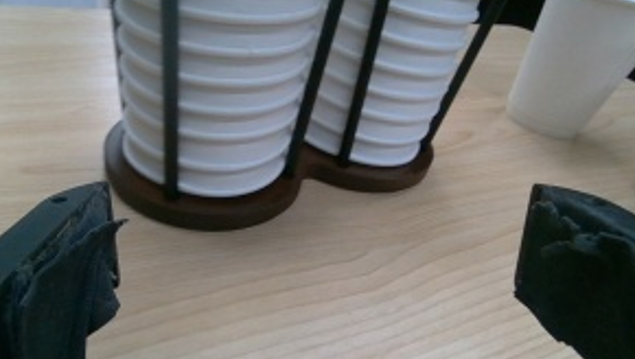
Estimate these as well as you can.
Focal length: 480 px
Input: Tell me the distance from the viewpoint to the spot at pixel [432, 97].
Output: 26.6 cm, roughly.
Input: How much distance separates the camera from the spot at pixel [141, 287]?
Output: 18.6 cm.
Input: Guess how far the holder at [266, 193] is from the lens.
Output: Roughly 23.9 cm.
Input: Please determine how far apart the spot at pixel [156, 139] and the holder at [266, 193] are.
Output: They're about 6.1 cm apart.
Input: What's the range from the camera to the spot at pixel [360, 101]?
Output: Depth: 25.2 cm.
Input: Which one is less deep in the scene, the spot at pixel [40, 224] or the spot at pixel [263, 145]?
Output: Going with the spot at pixel [40, 224].
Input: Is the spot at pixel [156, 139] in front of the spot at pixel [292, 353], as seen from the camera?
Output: No
